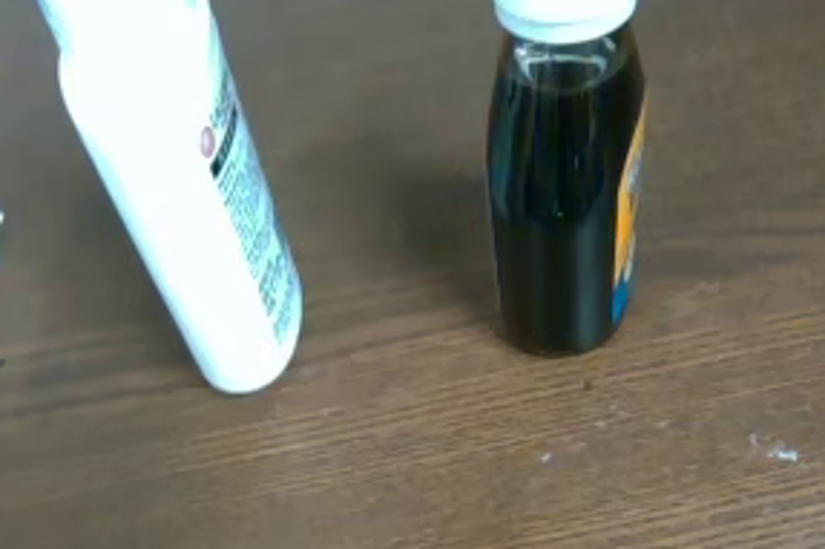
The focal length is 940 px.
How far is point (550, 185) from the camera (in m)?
0.205
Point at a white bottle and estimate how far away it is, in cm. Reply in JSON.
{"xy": [145, 76], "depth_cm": 18.3}
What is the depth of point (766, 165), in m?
0.284
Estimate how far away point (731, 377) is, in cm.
24.0
